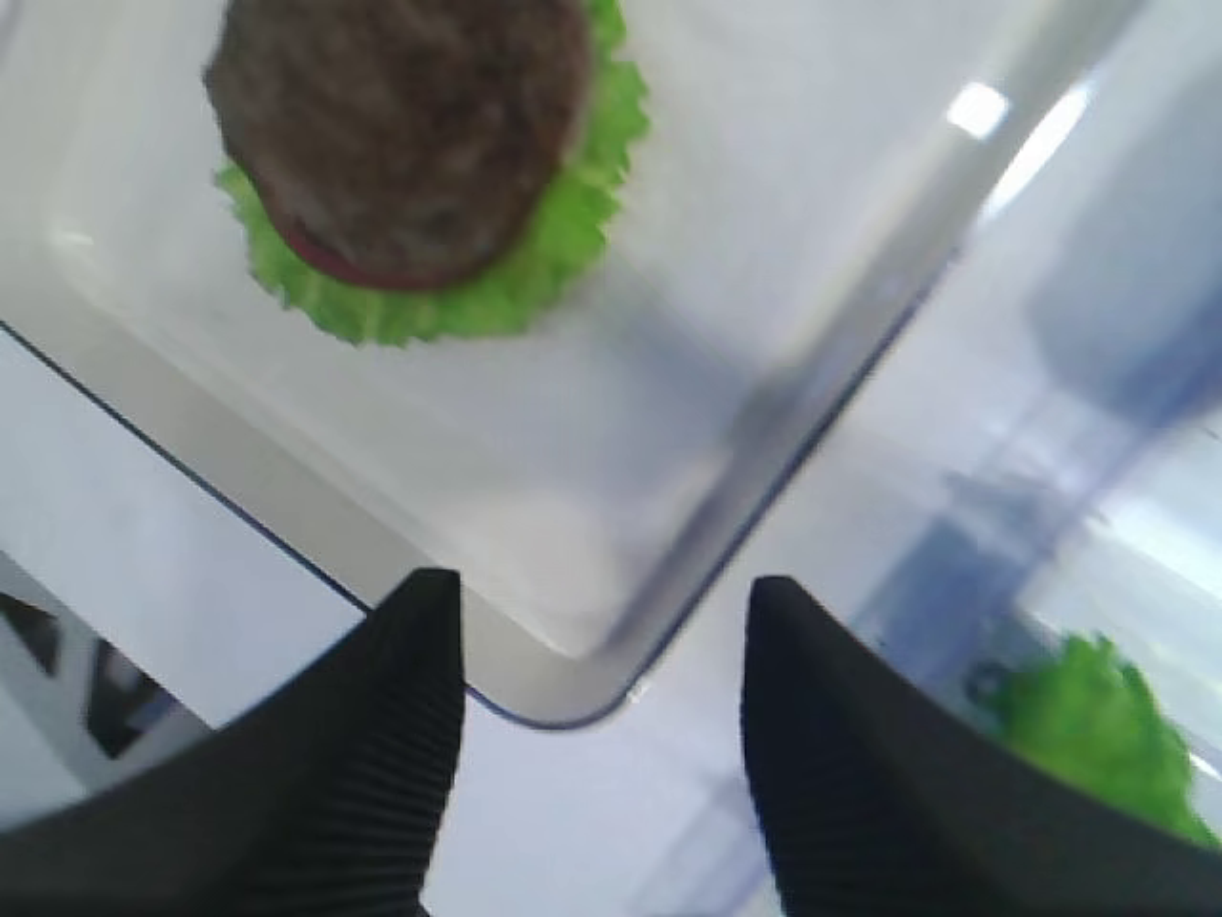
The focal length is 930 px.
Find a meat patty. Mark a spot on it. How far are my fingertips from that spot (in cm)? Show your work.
Where the fingertips would meet: pixel (612, 621), depth ~ 12.2 cm
Meat patty: pixel (396, 128), depth ~ 20.4 cm
Ahead = object depth - fingertip depth = 20.4 - 12.2 = 8.2 cm
Right of the fingertips ~ -4.8 cm
Down from the fingertips ~ -9.1 cm
Distance = sqrt(ahead**2 + right**2 + down**2) = sqrt(8.2**2 + (-4.8)**2 + (-9.1)**2) = 13.2 cm
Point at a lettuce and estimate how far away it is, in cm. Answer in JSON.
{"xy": [562, 243], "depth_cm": 21.7}
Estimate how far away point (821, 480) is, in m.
0.232
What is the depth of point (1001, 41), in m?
0.197
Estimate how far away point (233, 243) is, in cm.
27.4
